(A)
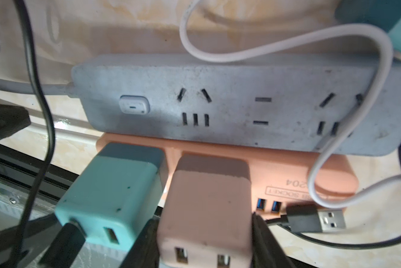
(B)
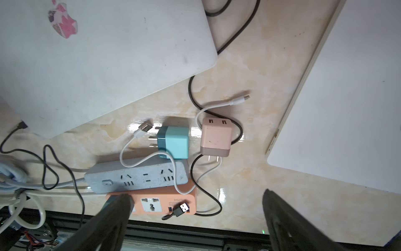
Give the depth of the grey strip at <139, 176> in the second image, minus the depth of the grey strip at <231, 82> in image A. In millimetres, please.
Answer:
129
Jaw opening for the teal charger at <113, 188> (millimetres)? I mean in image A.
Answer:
44
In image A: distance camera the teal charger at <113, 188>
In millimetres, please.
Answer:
102
